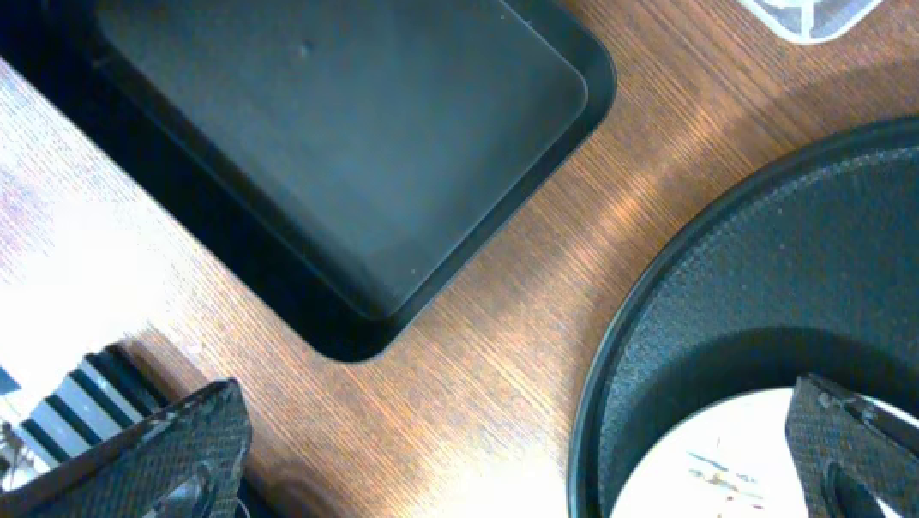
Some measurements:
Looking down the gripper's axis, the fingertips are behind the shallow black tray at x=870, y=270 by 160 mm.
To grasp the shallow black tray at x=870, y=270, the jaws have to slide right.
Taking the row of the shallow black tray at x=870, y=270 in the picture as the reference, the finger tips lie below it.
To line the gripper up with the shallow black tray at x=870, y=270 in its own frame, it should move 171 mm to the right and 74 mm down.
